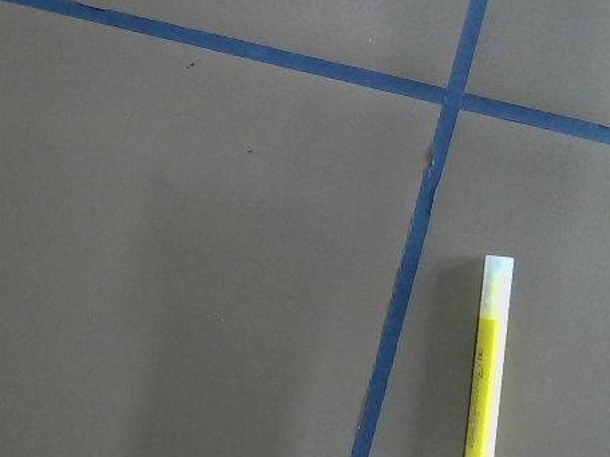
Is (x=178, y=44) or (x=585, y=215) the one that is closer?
(x=585, y=215)

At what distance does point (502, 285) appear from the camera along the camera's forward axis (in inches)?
13.88

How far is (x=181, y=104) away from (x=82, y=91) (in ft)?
0.209

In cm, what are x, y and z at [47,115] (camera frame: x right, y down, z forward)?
(-16.1, -7.1, 38.8)

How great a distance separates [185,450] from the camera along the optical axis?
0.370 metres

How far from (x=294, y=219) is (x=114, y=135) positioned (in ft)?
0.407

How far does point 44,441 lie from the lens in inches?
14.86

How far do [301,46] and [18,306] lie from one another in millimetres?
237

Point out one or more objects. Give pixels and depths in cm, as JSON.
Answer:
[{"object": "yellow pen", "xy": [486, 376], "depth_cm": 34.9}]

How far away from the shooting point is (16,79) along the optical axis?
0.391 metres

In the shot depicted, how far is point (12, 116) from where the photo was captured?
0.390m

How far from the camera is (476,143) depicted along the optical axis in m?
0.366

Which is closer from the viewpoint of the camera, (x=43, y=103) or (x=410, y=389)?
(x=410, y=389)

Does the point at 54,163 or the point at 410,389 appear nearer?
the point at 410,389

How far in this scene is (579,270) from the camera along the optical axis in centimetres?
35.7

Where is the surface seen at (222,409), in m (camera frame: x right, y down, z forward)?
(-0.049, 0.108, 0.370)

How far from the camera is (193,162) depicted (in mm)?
379

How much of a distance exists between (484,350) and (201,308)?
0.550 feet
